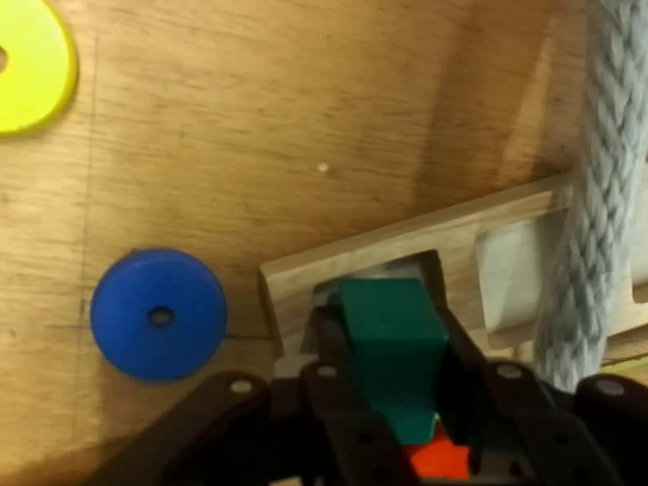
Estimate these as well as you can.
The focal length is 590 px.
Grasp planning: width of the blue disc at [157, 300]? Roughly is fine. 4 cm
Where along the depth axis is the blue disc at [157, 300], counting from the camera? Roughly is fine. 16 cm
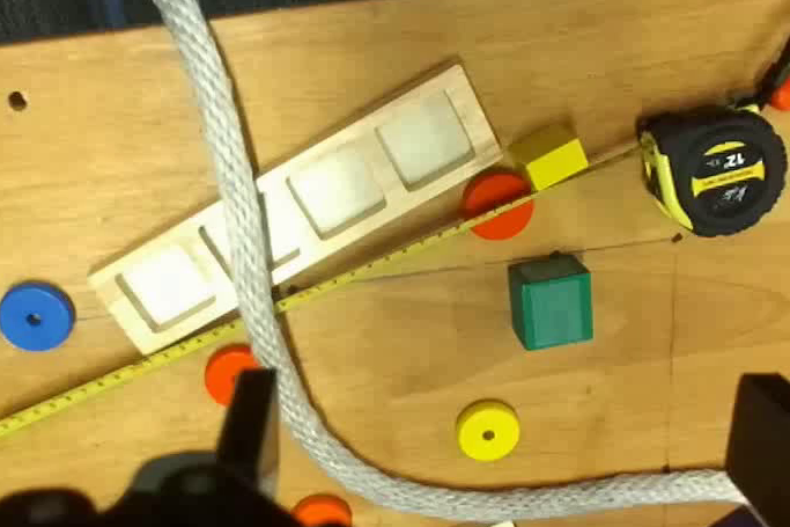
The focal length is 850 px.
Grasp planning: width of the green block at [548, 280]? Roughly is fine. 4 cm
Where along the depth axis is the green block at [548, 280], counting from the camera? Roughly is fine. 43 cm
